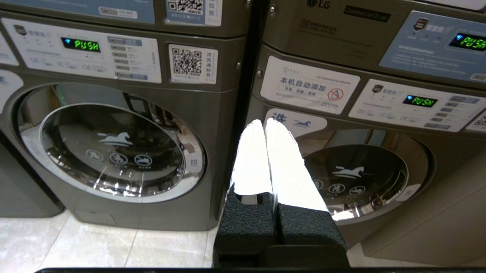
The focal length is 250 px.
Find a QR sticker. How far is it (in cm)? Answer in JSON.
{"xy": [193, 60], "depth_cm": 52.9}
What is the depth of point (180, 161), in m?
0.805
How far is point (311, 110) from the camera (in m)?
0.586
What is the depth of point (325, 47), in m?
0.472
